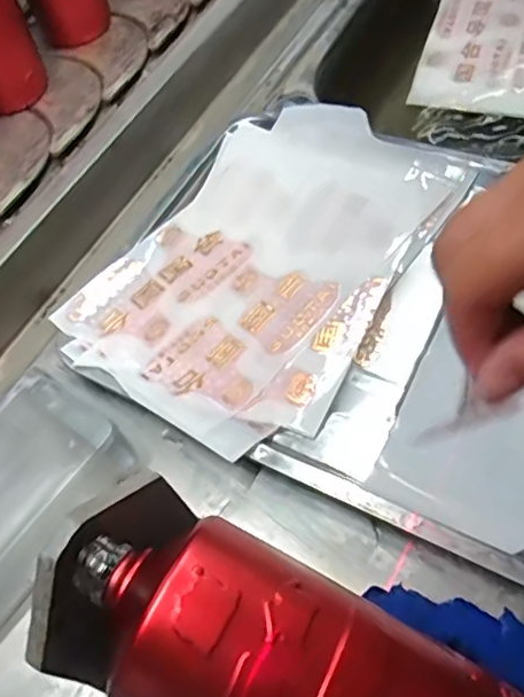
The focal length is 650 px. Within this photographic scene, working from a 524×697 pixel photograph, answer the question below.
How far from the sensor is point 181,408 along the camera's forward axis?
415 millimetres

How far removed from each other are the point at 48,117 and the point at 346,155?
0.287 metres

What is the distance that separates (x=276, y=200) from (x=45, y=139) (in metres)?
0.230

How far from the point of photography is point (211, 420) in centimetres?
41.4

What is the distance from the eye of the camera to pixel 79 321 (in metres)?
0.478

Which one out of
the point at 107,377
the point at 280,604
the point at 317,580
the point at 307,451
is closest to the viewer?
the point at 280,604

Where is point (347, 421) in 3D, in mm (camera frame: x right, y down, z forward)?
(54, 46, 416)

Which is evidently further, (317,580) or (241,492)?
(241,492)

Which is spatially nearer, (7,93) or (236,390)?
(236,390)

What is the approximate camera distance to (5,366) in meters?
0.531

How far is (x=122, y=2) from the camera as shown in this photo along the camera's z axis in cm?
69.3

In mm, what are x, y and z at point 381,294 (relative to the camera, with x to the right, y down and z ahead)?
(83, -39, 462)

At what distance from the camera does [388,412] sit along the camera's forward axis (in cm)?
41.4

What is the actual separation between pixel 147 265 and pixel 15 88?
252 mm

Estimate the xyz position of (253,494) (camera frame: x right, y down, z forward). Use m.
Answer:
(-0.006, 0.092, 0.413)

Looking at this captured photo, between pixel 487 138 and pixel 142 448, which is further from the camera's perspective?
pixel 487 138

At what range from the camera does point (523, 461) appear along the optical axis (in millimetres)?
377

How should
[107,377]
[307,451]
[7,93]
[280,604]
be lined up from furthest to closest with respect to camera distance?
[7,93] > [107,377] > [307,451] > [280,604]

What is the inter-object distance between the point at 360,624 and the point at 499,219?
15.8 cm

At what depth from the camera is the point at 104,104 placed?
59.9cm

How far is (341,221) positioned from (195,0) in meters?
0.339

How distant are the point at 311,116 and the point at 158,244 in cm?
17.1

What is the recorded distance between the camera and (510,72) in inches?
23.75
